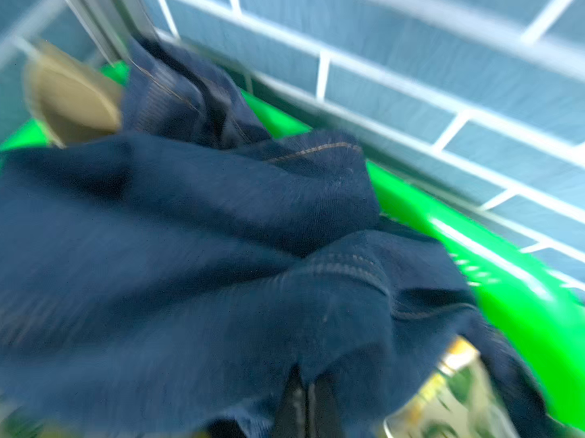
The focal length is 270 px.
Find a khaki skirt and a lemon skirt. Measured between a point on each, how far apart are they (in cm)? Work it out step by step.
Khaki skirt: pixel (69, 109), depth ≈ 18.7 cm
Lemon skirt: pixel (450, 394), depth ≈ 14.5 cm
Offset in the image plane ≈ 28.8 cm
Depth offset = 18.7 − 14.5 = 4.2 cm
Straight-line distance = √(offset in the image plane² + depth offset²) = √(28.8² + 4.2²) = 29.1 cm
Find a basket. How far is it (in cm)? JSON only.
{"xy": [514, 289], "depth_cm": 18.7}
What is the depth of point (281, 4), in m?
0.175
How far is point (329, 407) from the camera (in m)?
0.070
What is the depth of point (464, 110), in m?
0.182
